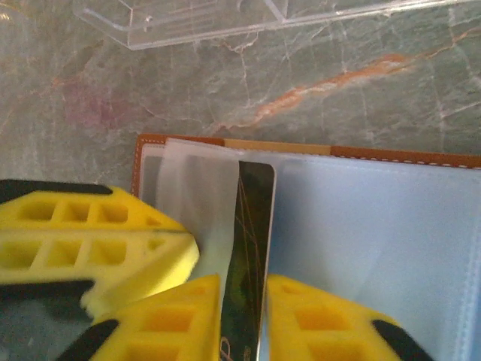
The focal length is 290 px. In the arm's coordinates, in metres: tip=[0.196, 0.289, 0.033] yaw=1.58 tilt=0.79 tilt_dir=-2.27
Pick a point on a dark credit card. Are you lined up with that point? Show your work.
Dark credit card: pixel (254, 226)
Spot straight below the gripper: (244, 288)
Error right in the image ≈ 0.006 m
Error up in the image ≈ 0.021 m
Image right, in the arm's axes = (cos(yaw), sin(yaw)) = (cos(1.58), sin(1.58)) = (-0.009, 1.000)
Image up, in the arm's axes = (-sin(yaw), cos(yaw)) = (-1.000, -0.009)
Move = error right × image right + error up × image up = 0.006 × (-0.009, 1.000) + 0.021 × (-1.000, -0.009) = (-0.021, 0.006) m
Goal = tip + move = (0.196, 0.289) + (-0.021, 0.006) = (0.175, 0.295) m
Length of the move = √((-0.021)² + 0.006²) = 0.022 m
Lined up (within 0.02 m)? 0.022 ≥ 0.02, so no
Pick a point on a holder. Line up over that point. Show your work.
Holder: pixel (225, 19)
Spot straight below the gripper: (244, 288)
Error right in the image ≈ -0.022 m
Error up in the image ≈ 0.103 m
Image right, in the arm's axes = (cos(yaw), sin(yaw)) = (cos(1.58), sin(1.58)) = (-0.009, 1.000)
Image up, in the arm's axes = (-sin(yaw), cos(yaw)) = (-1.000, -0.009)
Move = error right × image right + error up × image up = -0.022 × (-0.009, 1.000) + 0.103 × (-1.000, -0.009) = (-0.103, -0.023) m
Goal = tip + move = (0.196, 0.289) + (-0.103, -0.023) = (0.093, 0.266) m
Length of the move = √((-0.103)² + (-0.023)²) = 0.106 m
Lined up to begin with (within 0.02 m)? 0.106 ≥ 0.02, so no
